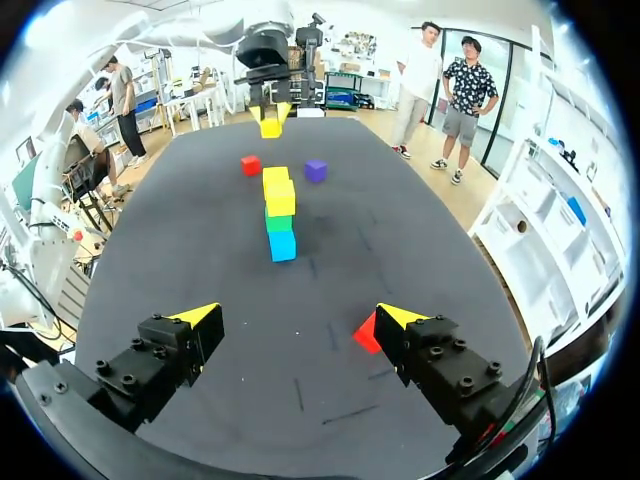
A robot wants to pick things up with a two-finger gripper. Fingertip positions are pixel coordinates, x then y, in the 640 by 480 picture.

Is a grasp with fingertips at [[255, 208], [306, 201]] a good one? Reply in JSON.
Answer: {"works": true}

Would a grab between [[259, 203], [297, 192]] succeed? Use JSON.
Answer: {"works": true}

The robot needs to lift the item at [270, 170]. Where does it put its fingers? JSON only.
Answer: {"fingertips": [[258, 207], [303, 203]]}

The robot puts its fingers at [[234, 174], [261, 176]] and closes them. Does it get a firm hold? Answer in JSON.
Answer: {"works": false, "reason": "slips"}

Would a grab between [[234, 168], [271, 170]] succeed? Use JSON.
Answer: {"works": true}

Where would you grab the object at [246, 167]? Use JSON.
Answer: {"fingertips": [[239, 172], [263, 165]]}

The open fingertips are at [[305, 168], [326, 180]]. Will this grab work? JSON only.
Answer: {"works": true}

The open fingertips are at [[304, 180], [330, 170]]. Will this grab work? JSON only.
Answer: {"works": true}

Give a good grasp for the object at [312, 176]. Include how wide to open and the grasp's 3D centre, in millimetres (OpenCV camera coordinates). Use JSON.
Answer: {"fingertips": [[303, 181], [329, 169]], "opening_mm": 69, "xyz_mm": [19, -113, 394]}

